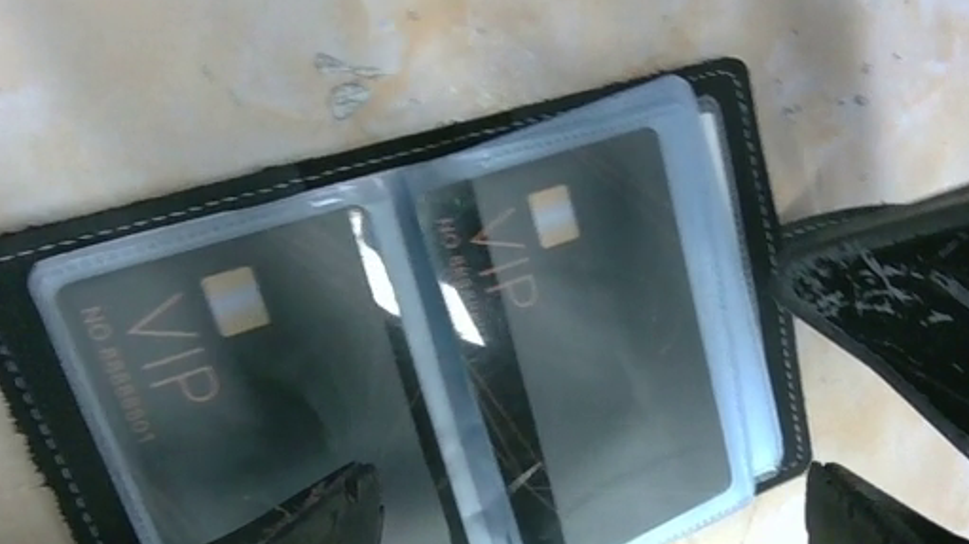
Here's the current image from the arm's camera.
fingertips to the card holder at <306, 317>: 61 millimetres.
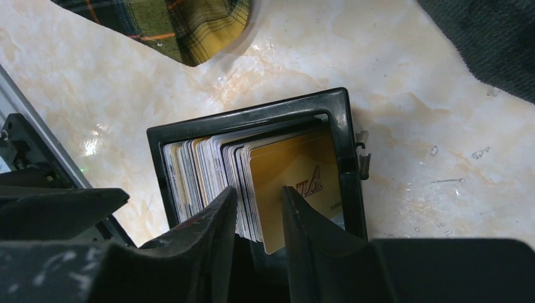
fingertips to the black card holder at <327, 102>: 59 millimetres.
